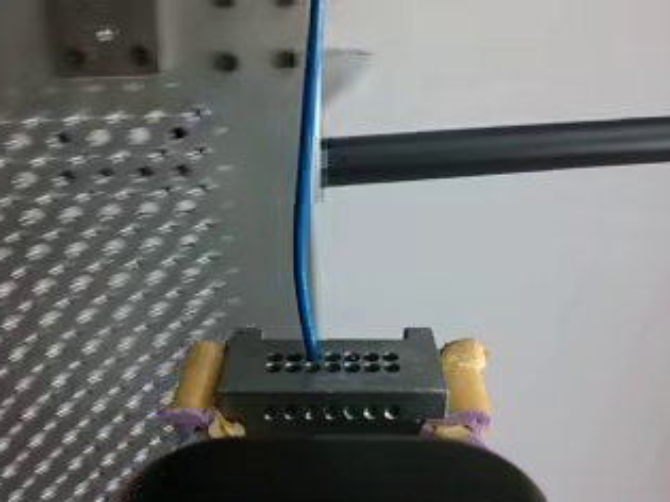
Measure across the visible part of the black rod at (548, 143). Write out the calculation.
Real size ≈ 2.8 cm
Endpoints: (547, 124), (550, 169)
Size in the image = √((550 - 547)² + (169 - 124)²) = 45 px
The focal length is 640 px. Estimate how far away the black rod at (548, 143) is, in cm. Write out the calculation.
Depth = focal length · real size / size in the image = 640 · 2.8 / 45 = 39.8 cm
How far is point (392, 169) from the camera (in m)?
0.392
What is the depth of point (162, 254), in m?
0.363
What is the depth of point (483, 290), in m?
0.435
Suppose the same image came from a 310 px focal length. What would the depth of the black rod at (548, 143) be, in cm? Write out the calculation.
Depth = focal length · real size / size in the image = 310 · 2.8 / 45 = 19.3 cm
